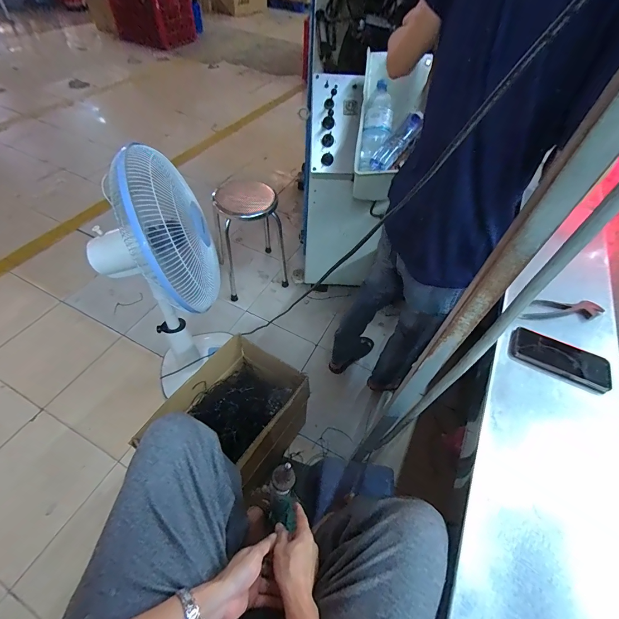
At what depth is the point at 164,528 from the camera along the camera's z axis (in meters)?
0.45

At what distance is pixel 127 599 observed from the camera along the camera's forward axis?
1.318 feet

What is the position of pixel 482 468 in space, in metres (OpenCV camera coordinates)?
(0.275, 0.252, 0.519)

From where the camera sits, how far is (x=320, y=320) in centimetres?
165.0

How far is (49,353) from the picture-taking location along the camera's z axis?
1.45 m

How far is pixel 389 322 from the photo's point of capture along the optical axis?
160.7cm

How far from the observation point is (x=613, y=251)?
3.026 ft

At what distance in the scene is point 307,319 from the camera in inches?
64.93

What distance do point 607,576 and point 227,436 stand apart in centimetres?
85.2

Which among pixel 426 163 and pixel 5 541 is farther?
pixel 5 541

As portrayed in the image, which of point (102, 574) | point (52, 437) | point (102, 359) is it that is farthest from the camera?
point (102, 359)

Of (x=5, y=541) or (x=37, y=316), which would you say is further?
(x=37, y=316)

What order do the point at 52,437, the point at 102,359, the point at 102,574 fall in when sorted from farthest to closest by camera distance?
the point at 102,359 > the point at 52,437 > the point at 102,574

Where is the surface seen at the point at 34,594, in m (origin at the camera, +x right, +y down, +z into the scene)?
(-0.845, 0.874, 1.003)

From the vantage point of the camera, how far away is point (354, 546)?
48.4 cm

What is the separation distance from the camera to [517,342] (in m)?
0.66

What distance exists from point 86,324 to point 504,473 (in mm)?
1744

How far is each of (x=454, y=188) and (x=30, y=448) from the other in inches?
64.06

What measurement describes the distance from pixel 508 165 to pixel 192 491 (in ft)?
2.38

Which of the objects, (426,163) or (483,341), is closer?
(483,341)

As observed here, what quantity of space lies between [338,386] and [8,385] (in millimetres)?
1370

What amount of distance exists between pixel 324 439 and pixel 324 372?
295mm

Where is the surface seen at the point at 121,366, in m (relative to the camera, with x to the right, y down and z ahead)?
(-0.837, 0.252, 1.457)
